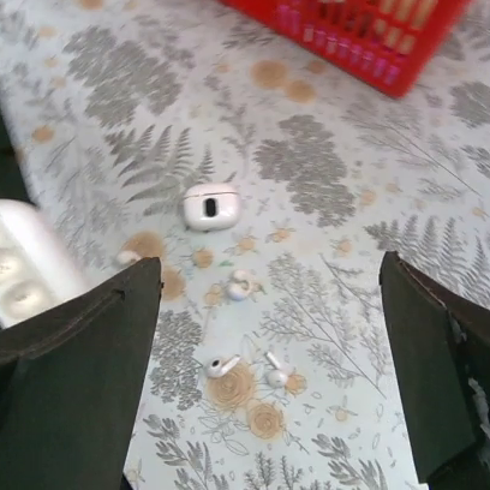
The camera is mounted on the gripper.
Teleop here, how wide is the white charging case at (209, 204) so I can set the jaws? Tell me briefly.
Approximately 5.4 centimetres.

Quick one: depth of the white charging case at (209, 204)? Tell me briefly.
44.3 centimetres or so.

